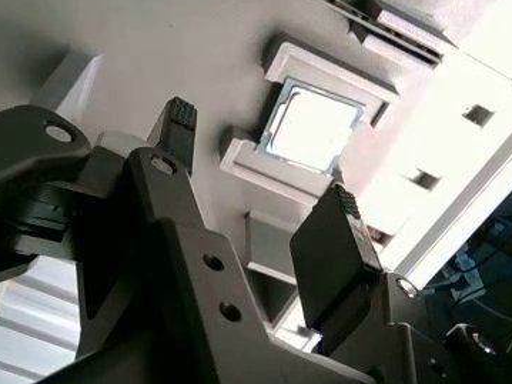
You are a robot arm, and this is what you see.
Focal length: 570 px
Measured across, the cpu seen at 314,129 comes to 36 millimetres.
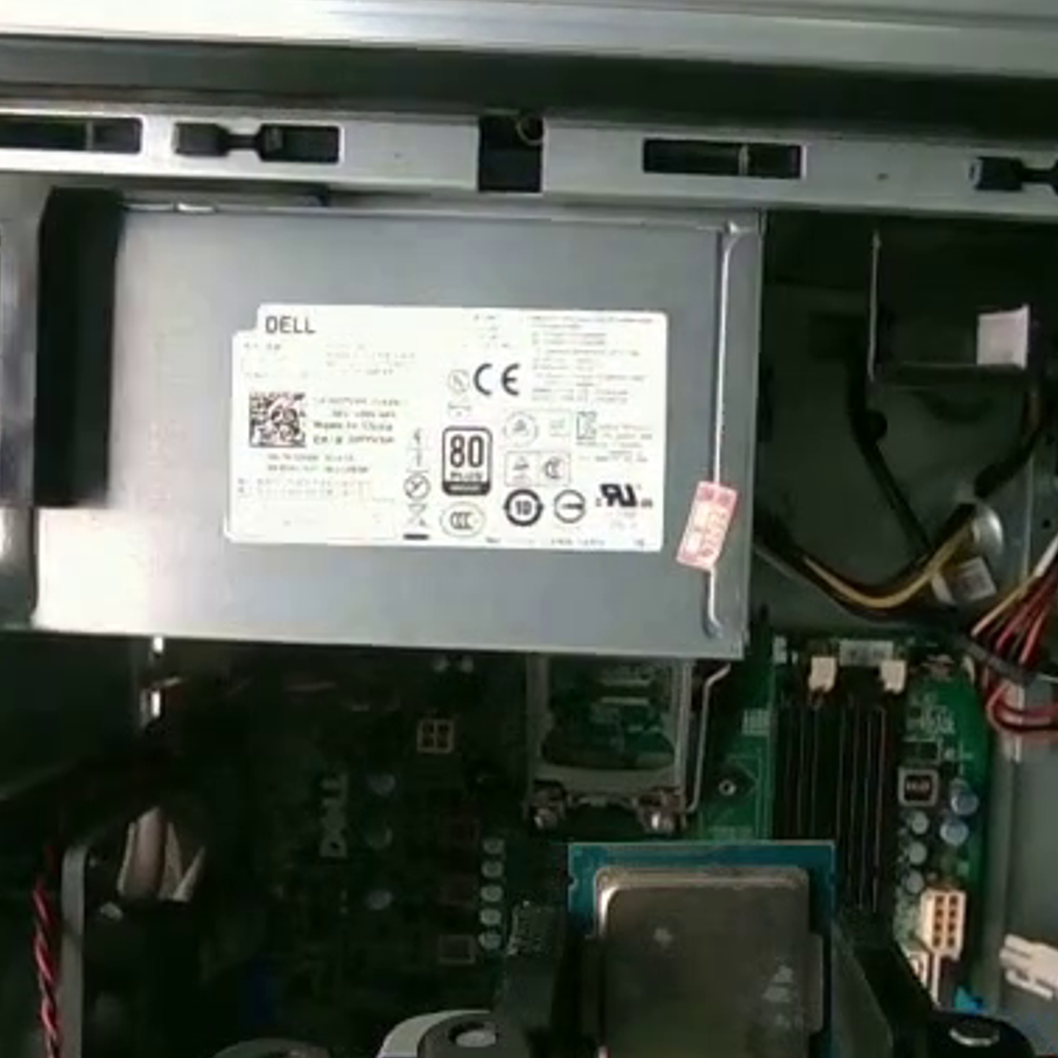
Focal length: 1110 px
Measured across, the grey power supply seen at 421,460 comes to 79 millimetres.
